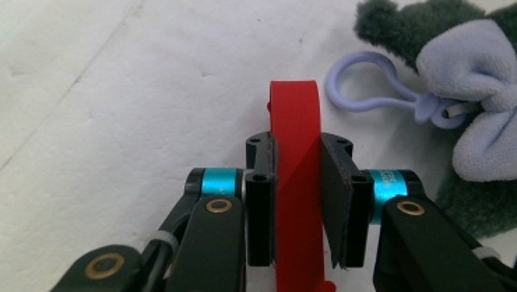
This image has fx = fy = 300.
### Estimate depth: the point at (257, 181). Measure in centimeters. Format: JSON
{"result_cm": 7.0}

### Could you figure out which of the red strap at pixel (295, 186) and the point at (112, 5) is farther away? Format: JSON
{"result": "point at (112, 5)"}

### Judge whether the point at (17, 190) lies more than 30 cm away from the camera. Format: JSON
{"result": false}

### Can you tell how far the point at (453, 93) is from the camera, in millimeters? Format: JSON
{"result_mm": 88}

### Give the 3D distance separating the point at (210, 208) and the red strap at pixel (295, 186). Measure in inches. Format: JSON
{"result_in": 1.2}

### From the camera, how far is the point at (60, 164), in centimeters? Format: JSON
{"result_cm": 11.8}

